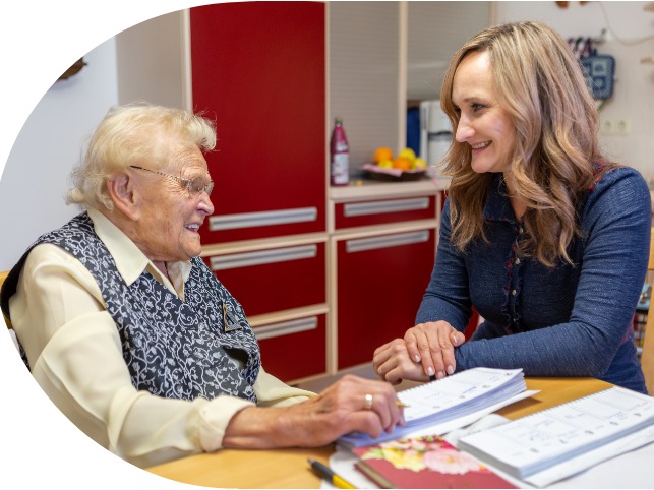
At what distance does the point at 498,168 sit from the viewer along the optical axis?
1.42 m

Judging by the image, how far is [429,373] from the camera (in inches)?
48.8

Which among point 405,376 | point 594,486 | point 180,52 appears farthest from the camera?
point 180,52

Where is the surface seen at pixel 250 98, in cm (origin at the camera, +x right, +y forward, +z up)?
(-29, 268, 55)

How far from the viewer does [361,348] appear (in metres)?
3.21

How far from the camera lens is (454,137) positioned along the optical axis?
1527 mm

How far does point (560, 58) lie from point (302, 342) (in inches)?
73.7

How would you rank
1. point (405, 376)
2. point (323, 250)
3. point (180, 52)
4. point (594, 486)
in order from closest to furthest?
1. point (594, 486)
2. point (405, 376)
3. point (180, 52)
4. point (323, 250)

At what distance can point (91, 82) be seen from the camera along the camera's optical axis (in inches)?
108

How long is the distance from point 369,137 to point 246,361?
2124 millimetres

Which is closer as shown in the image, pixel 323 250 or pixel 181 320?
pixel 181 320

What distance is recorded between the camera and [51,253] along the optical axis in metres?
1.13

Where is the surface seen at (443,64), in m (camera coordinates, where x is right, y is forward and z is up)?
(0.59, 3.57, 0.91)

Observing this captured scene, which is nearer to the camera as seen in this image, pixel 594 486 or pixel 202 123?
pixel 594 486

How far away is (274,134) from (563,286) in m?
1.61

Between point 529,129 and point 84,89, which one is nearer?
point 529,129

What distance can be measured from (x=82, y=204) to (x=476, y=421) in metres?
0.82

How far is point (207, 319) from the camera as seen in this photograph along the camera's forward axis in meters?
1.36

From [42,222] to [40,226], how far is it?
17 millimetres

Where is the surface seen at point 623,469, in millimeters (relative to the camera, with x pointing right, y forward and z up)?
(364, 869, -275)

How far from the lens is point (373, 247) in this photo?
10.4 feet

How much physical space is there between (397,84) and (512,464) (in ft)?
8.77

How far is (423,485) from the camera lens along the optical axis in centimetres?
81
